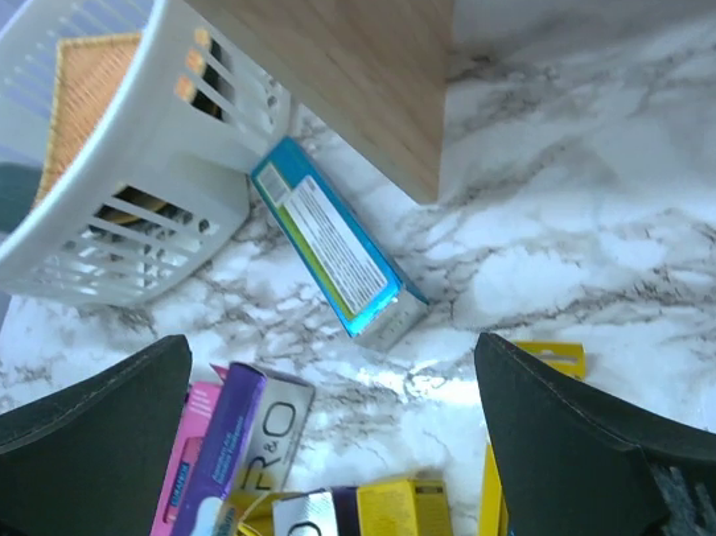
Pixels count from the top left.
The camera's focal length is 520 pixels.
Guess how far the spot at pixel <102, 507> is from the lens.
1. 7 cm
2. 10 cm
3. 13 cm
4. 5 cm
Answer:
2
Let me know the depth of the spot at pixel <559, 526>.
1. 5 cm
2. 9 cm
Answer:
2
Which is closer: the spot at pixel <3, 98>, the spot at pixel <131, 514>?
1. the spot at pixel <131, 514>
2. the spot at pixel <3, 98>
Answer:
1
